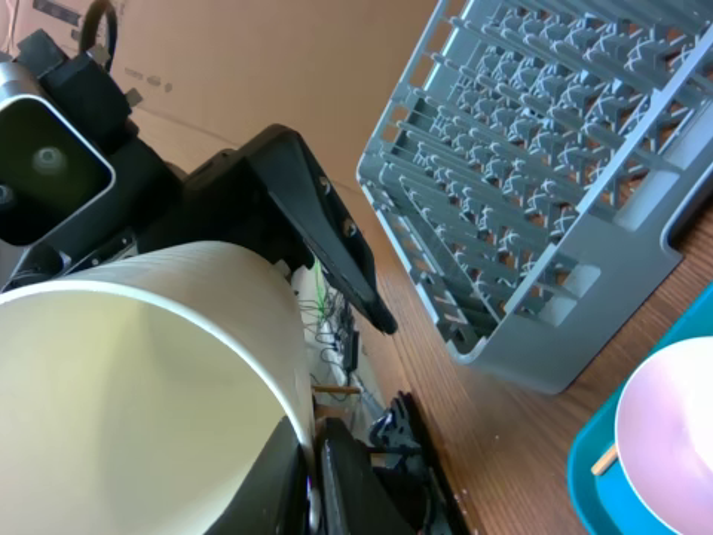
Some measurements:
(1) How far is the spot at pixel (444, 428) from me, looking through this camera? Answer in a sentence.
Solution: The estimated depth of the spot at pixel (444, 428) from the camera is 58.8 centimetres.
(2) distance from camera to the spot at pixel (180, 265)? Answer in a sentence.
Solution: The camera is separated from the spot at pixel (180, 265) by 9.8 centimetres.
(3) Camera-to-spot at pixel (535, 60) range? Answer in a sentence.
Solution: The distance from the camera to the spot at pixel (535, 60) is 60.8 centimetres.
